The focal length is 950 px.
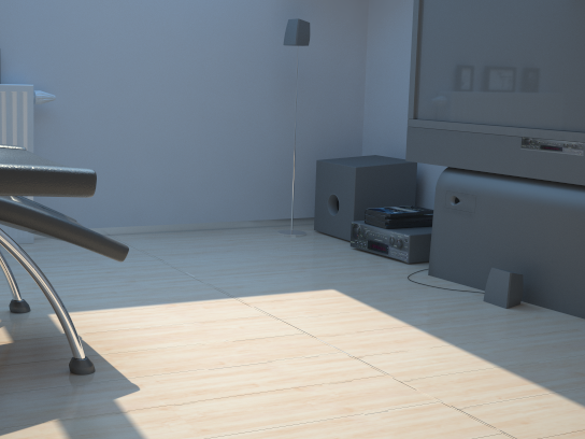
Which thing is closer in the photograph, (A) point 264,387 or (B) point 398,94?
(A) point 264,387

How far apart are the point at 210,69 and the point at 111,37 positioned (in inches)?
23.4

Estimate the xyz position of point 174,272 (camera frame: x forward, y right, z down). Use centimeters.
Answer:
(420, -52, 24)

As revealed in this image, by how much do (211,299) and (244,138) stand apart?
184cm

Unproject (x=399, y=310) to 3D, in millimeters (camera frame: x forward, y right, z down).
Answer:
(3687, 406, 346)

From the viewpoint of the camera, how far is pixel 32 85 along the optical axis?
4.64m

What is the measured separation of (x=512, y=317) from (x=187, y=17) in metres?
2.50

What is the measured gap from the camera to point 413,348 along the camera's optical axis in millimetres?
3182

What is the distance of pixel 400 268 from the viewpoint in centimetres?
449

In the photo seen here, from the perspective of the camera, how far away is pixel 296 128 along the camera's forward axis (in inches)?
207

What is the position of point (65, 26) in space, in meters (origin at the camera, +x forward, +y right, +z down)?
(4.80, -1.16, -0.99)

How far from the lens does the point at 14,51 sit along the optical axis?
15.4ft

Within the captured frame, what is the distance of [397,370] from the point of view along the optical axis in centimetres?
293

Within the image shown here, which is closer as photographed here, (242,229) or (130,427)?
(130,427)

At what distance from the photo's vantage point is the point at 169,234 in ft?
17.0

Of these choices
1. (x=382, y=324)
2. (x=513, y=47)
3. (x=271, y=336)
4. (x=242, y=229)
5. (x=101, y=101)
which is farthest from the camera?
(x=242, y=229)

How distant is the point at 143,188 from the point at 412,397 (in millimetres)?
2785

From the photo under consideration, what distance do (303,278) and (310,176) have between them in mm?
1549

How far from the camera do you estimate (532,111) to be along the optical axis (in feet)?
12.8

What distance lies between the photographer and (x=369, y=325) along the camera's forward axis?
11.3ft

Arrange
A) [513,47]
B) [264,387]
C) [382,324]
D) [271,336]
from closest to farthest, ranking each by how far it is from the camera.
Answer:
[264,387] < [271,336] < [382,324] < [513,47]

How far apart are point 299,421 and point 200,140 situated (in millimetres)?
3007

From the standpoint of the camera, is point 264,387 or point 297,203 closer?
point 264,387
